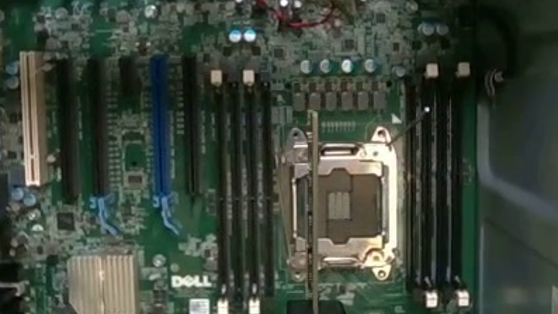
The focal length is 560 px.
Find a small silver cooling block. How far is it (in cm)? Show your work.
Location: (101, 286)
Edges: (68, 288), (136, 285)
Size in the image = √((136 - 68)² + (288 - 285)²) = 68 px
Real size ≈ 4.6 cm
Depth = focal length × real size / size in the image = 560 × 4.6 / 68 = 37.9 cm
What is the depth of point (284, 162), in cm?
36.5
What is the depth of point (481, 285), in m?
0.36
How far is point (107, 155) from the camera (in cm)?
36.5
